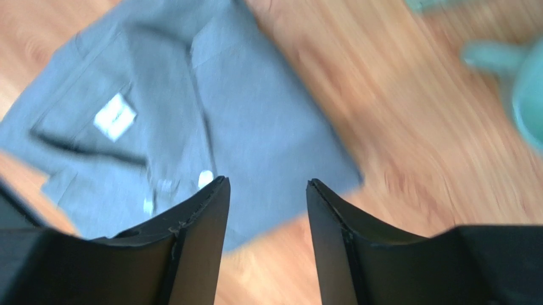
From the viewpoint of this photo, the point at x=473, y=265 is 32 mm away.
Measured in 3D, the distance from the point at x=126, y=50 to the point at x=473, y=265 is 241 mm.
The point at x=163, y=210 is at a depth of 264 mm.
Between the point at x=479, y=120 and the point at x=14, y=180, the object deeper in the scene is the point at x=14, y=180.
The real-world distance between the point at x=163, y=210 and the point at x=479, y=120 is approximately 280 mm.
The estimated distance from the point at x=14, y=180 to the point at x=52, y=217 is 60 mm.
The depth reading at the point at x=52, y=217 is 331 mm.
